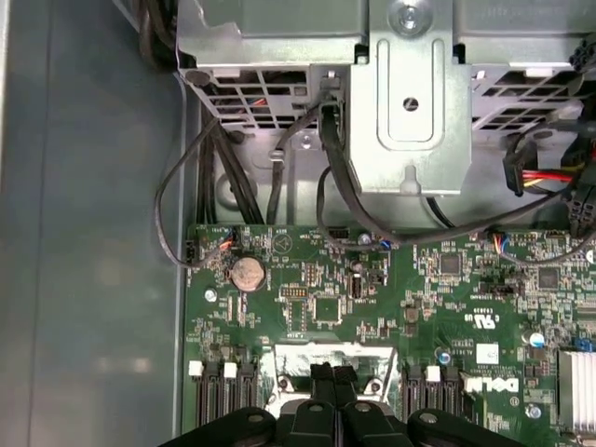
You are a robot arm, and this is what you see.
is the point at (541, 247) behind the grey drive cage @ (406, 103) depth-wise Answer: Yep
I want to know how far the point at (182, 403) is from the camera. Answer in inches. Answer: Looks like 8.9in.
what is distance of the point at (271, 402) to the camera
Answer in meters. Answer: Depth: 0.222m.
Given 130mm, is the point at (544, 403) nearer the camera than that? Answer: Nope
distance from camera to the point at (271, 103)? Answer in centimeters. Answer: 19.7cm from the camera.
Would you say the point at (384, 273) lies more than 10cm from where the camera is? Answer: Yep
